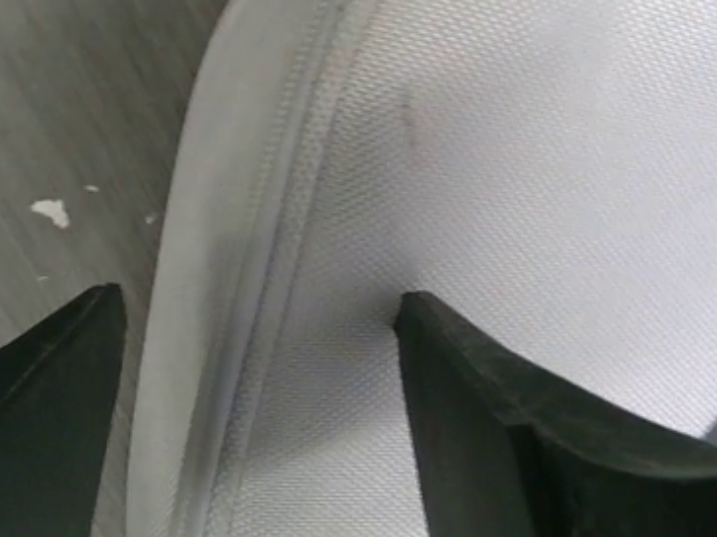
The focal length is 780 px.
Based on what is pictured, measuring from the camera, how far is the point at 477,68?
135 mm

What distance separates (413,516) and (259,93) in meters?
0.091

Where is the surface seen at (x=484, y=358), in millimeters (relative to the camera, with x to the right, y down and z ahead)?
(17, 12, 109)

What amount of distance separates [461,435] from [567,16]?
7.8 centimetres

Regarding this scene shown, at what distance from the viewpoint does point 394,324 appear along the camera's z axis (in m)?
0.147

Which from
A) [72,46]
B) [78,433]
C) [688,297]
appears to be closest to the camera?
[78,433]

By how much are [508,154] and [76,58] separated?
12.0 cm

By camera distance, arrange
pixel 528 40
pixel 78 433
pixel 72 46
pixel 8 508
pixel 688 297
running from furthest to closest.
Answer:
1. pixel 72 46
2. pixel 688 297
3. pixel 528 40
4. pixel 78 433
5. pixel 8 508

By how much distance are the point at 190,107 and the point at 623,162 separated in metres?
0.115

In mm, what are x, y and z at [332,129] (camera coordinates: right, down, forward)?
(-4, -23, 130)

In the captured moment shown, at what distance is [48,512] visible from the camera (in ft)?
0.324

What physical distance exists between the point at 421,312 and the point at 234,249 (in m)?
0.036

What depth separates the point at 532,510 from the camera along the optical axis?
0.079 meters

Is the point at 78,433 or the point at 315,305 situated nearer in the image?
the point at 78,433

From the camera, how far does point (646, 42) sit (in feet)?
0.479

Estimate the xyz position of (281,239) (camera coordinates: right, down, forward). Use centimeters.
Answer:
(-1.3, -0.5, 13.4)

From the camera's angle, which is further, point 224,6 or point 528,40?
point 224,6

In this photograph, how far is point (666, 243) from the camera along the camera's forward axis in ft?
0.539

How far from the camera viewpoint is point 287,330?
0.458 feet

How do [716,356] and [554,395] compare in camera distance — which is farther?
[716,356]

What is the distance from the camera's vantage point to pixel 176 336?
179 millimetres

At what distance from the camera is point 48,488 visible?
3.92 inches

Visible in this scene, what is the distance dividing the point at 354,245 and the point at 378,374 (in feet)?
0.087
